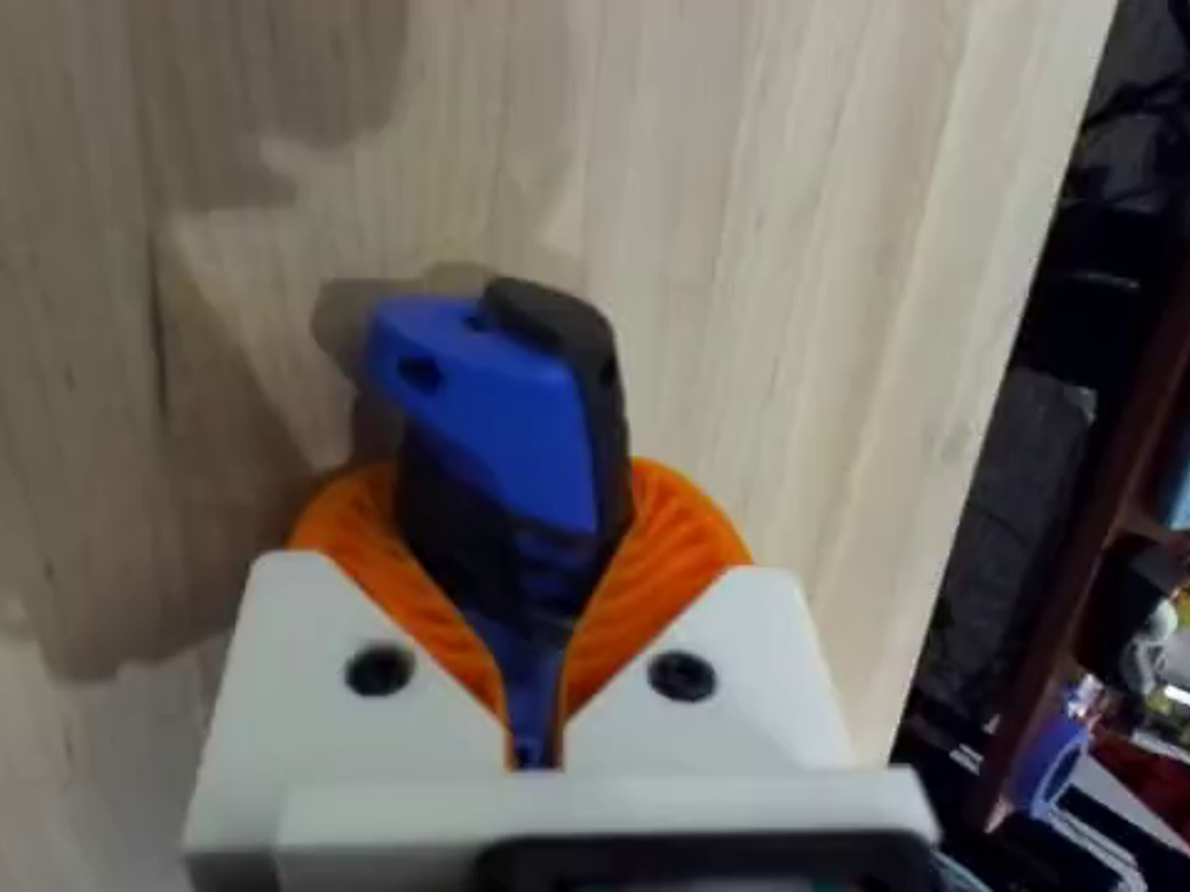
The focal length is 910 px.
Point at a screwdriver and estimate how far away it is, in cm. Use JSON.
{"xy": [499, 484], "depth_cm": 16.3}
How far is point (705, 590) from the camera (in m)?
0.150
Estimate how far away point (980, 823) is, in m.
0.962
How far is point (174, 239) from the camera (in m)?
0.149
